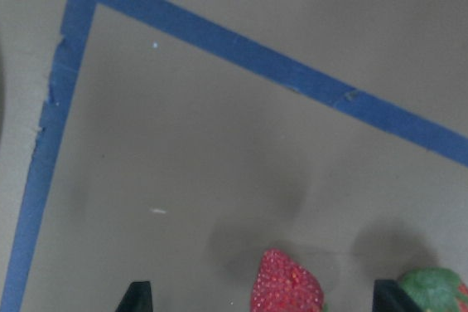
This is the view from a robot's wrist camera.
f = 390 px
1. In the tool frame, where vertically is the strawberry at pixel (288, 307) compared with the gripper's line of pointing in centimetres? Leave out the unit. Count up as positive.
-0.3
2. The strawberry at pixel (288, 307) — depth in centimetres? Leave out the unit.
15.3
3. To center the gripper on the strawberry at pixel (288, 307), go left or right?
right
